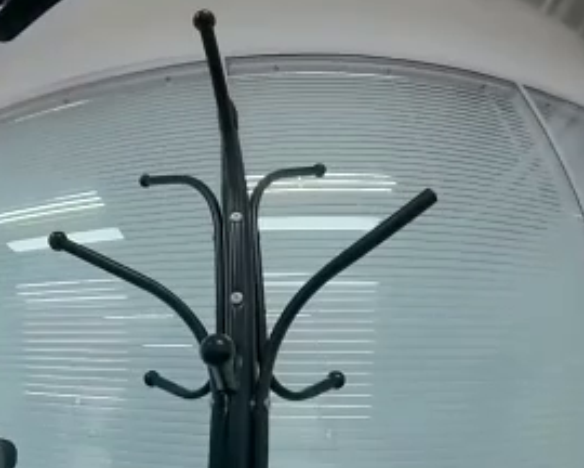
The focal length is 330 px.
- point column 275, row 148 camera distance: 103.8 centimetres
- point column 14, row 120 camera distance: 104.5 centimetres
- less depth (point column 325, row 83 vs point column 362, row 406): point column 362, row 406
